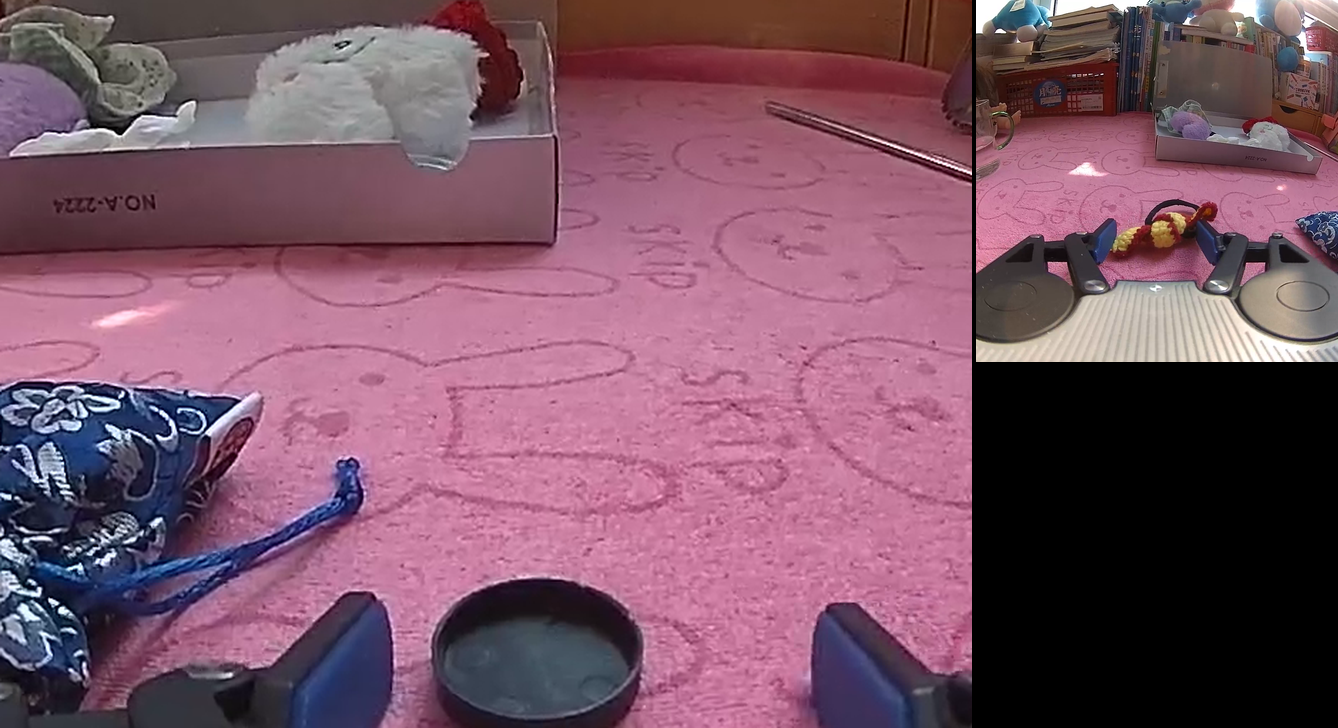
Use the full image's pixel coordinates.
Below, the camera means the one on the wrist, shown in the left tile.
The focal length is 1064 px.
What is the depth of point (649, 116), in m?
0.490
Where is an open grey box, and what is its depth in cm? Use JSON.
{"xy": [156, 203], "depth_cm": 31.4}
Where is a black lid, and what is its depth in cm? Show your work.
Pixel: (538, 662)
Edges: (430, 665), (643, 665)
Size in pixels = 643 - 430 = 213 px
Actual size ≈ 3.3 cm
Distance from the camera = focal length · actual size / size in pixels = 1064 · 3.3 / 213 = 16.5 cm
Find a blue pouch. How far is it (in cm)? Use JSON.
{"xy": [28, 518], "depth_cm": 15.2}
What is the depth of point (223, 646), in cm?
16.6
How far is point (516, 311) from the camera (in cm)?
29.0
